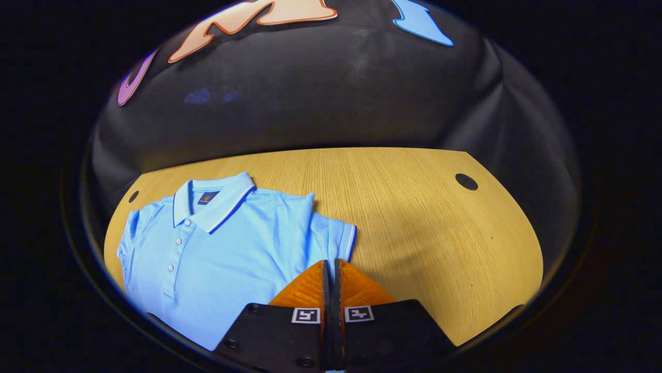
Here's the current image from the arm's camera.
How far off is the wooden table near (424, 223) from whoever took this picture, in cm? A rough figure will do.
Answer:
19 centimeters
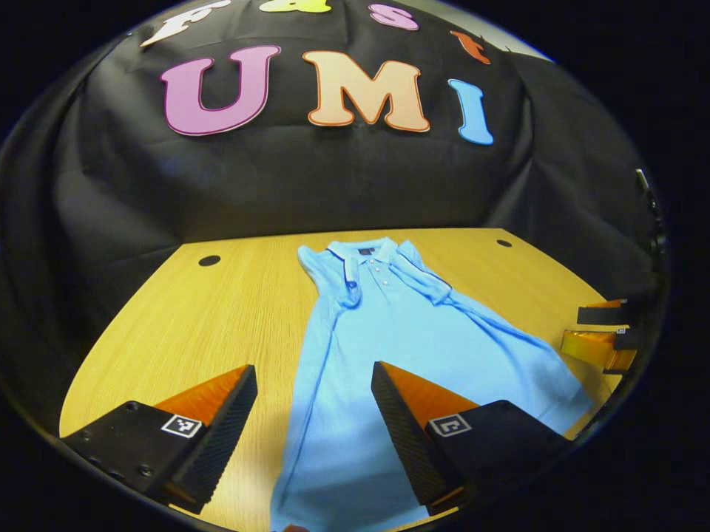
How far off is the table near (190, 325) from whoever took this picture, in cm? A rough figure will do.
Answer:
27 centimeters
